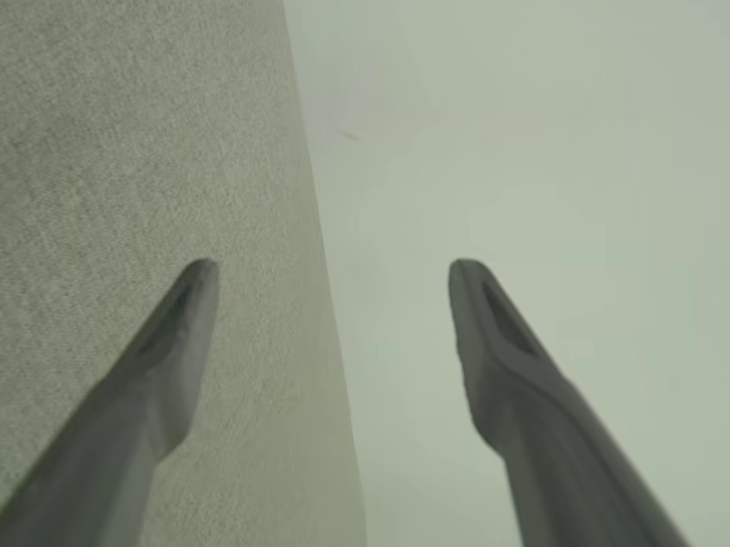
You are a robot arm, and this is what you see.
How far is the point at (357, 303) from where the picture was taken?
A. 66.2 inches B. 28.6 inches C. 43.5 inches
B.

Camera-wise, the point at (197, 163) or the point at (100, 323), which is closer?
A. the point at (197, 163) B. the point at (100, 323)
B.

Which of these two is further from the camera: the point at (249, 454), the point at (106, 185)?
A. the point at (106, 185) B. the point at (249, 454)
B.

